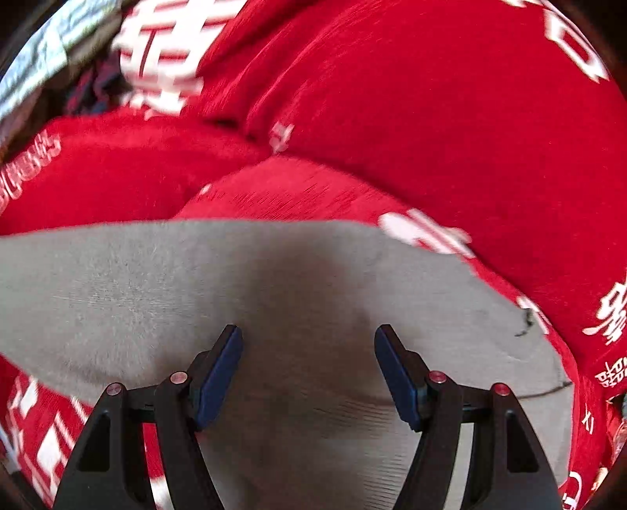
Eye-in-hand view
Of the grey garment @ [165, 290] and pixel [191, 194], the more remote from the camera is pixel [191, 194].
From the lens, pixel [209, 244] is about 15.6cm away.
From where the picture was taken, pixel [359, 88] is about 17.9cm away.
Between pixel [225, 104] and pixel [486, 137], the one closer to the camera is pixel [486, 137].
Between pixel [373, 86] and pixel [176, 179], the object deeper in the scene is pixel [176, 179].
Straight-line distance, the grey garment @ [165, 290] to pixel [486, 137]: 28.0cm.
